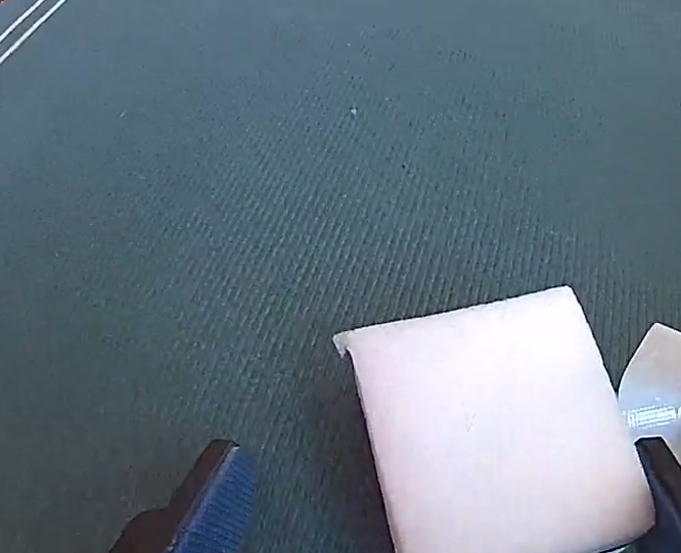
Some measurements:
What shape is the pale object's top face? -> Its top face is roughly square.
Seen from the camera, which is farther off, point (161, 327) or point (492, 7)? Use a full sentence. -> In terms of distance to the camera, between point (161, 327) and point (492, 7) the larger belongs to point (492, 7).
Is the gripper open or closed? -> The gripper is open, with its two fingers spread apart.
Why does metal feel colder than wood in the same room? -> Metal conducts heat away from your skin faster than wood does.
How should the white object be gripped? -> Gently, by two opposite sides.
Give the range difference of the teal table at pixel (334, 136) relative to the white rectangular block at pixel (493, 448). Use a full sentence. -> The extra depth of the teal table at pixel (334, 136) over the white rectangular block at pixel (493, 448) is 8.9 centimeters.
